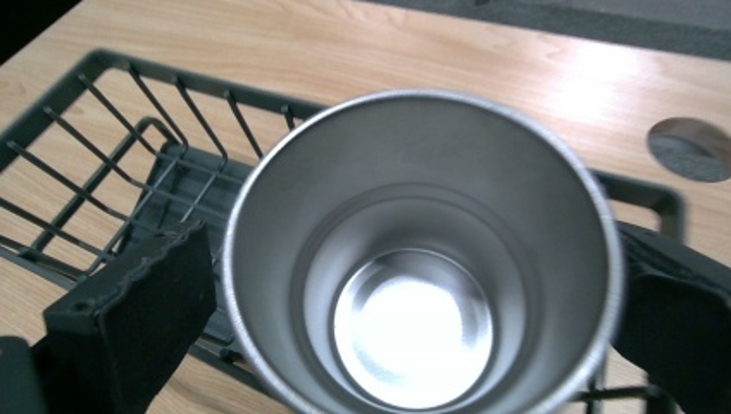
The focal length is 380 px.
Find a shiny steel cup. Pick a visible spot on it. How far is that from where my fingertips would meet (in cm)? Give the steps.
Where the fingertips would meet: pixel (394, 228), depth ≈ 11.2 cm
Shiny steel cup: pixel (387, 280), depth ≈ 13.4 cm
Ahead = object depth - fingertip depth = 13.4 - 11.2 = 2.2 cm
Right of the fingertips ≈ -0.1 cm
Down from the fingertips ≈ 2.0 cm
Total distance = √(ahead² + right² + down²) = √(2.2² + (-0.1)² + 2.0²) = 3.0 cm
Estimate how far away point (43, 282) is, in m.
0.229
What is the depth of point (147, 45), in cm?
33.9
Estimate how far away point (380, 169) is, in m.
0.111
